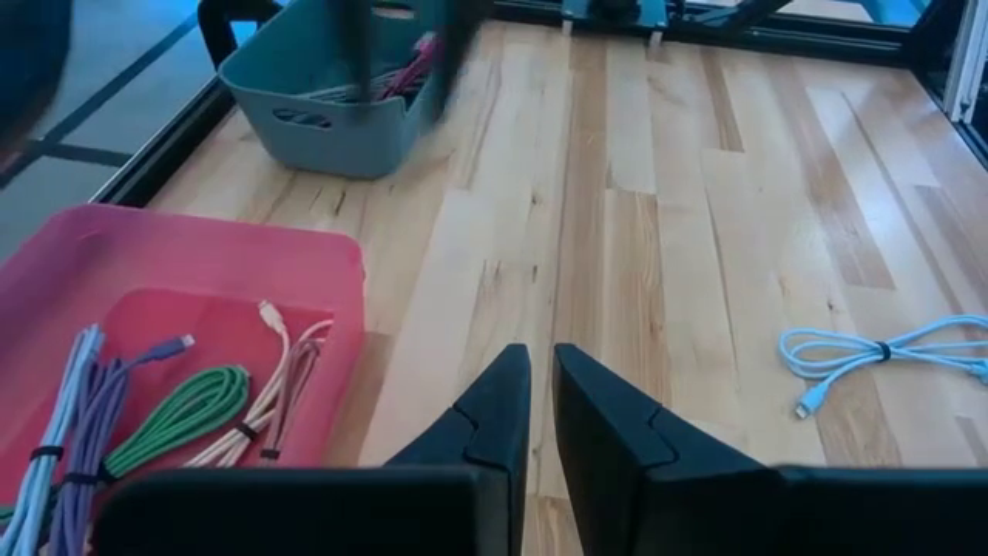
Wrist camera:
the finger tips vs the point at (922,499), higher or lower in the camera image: higher
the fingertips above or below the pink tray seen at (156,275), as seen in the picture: below
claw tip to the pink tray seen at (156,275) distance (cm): 32.2
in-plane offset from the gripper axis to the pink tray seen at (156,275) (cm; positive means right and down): [-23.6, 5.2]
